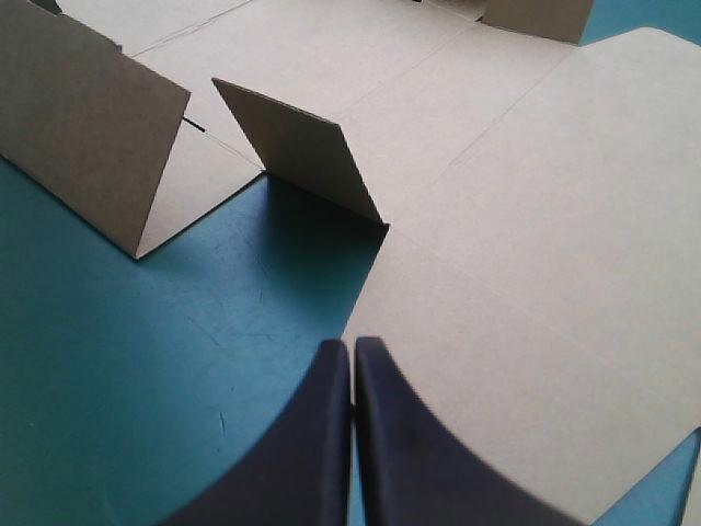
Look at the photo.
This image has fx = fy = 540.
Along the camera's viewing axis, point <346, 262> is 317 mm out.
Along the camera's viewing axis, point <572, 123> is 418 mm out.
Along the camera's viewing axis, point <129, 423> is 249 mm out.
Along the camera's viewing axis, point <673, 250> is 332 mm out.
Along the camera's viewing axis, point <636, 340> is 289 mm out.
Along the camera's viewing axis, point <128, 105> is 317 mm out.
